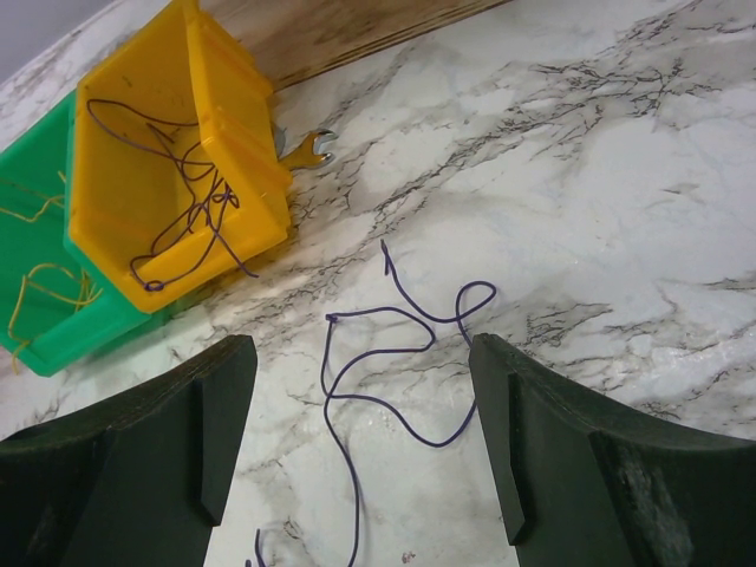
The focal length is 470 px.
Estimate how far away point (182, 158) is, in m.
0.373
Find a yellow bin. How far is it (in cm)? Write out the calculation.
Position in the image: (113, 189)
Edge pixels: (79, 247), (270, 84)
Size in the image = sqrt((270 - 79)^2 + (247 - 84)^2) = 251 px
Physical size ≈ 17.6 cm
Distance from the camera = focal length * physical size / size in the image = 470 * 17.6 / 251 = 33.0 cm
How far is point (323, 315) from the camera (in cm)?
28.9
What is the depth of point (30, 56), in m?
0.637
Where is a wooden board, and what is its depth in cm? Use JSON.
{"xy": [298, 40], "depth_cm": 36.3}
